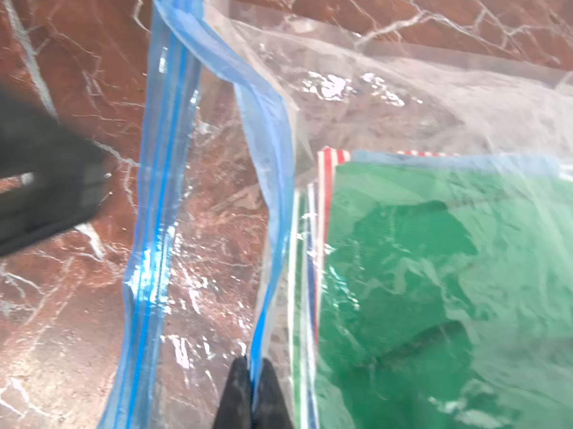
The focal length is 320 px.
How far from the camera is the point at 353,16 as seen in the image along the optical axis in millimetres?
293

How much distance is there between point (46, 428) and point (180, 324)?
9.6 centimetres

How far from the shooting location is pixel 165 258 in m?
0.22

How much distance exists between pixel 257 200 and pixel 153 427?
0.15m

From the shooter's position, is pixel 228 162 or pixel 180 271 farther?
pixel 228 162

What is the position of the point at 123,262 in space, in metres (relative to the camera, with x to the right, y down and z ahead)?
(-0.114, 0.031, 0.215)

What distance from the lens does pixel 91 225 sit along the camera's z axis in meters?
0.21

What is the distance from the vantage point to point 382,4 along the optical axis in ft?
0.99

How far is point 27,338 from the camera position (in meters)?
0.20

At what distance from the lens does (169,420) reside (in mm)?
204

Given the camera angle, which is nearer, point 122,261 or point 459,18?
point 122,261

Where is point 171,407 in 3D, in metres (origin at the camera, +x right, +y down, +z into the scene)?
(-0.074, 0.114, 0.205)

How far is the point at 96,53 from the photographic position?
23.9cm

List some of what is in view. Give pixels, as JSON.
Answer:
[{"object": "zip strip", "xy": [269, 124]}]

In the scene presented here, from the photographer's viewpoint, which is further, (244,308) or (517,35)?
(517,35)

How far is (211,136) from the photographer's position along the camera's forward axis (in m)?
0.24

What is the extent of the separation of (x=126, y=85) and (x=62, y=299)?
15.5cm

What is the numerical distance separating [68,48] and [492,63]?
0.37m
